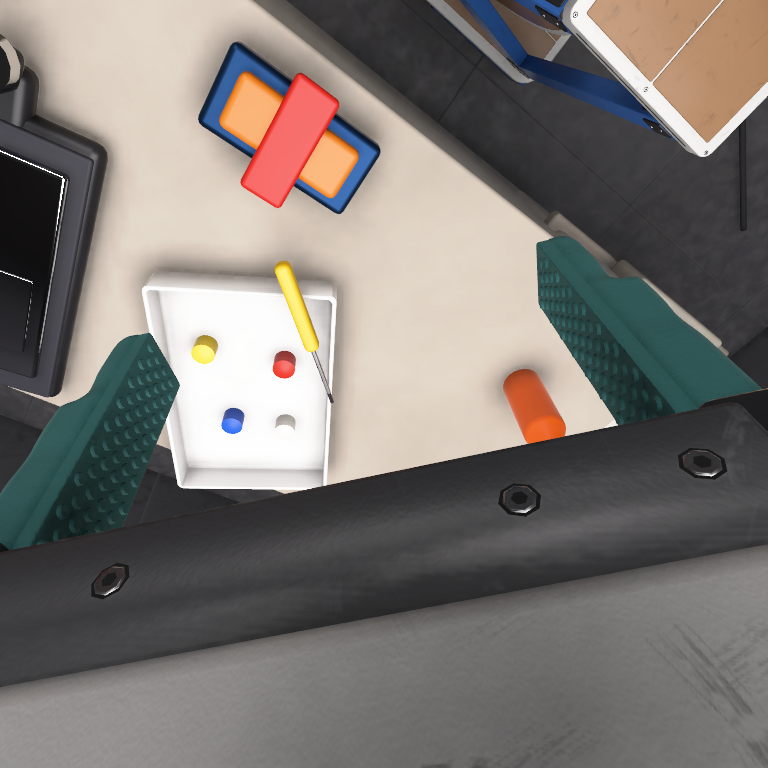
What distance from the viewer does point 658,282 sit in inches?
65.05

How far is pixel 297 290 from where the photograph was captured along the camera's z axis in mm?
631

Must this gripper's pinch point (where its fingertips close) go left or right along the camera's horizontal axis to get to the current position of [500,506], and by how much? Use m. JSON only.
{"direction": "right", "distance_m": 0.024}

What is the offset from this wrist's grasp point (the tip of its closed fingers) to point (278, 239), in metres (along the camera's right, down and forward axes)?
(-0.124, -0.166, 0.511)

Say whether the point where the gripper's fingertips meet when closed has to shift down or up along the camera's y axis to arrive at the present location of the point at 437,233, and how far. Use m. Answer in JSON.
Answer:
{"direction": "up", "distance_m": 0.177}

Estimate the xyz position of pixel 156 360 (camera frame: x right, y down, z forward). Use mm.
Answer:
(-65, -7, 148)

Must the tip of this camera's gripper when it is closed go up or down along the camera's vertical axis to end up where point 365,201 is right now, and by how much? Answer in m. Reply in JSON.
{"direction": "up", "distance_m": 0.207}

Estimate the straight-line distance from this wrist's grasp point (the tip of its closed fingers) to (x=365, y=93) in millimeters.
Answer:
520

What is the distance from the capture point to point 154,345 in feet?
0.49

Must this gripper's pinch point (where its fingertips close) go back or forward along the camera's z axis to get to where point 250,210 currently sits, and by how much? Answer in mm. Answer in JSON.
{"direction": "forward", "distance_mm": 487}

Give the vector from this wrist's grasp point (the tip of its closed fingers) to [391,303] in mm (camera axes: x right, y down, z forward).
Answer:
(21, -94, 578)

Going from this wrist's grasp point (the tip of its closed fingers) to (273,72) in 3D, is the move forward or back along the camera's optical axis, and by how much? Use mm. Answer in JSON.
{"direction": "forward", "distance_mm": 368}

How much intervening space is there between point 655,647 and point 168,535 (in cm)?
5.6

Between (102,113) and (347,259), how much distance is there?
0.31m

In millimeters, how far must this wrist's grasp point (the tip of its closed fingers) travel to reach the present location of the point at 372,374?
647

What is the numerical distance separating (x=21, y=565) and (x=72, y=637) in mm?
17

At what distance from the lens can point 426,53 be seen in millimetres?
1237

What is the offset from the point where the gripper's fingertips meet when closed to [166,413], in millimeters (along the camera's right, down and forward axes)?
(-51, 28, -5)

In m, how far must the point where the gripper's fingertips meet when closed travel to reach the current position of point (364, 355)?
0.63

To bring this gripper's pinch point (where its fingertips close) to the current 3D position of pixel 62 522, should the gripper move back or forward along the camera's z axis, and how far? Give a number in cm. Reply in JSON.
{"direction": "back", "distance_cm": 5.2}
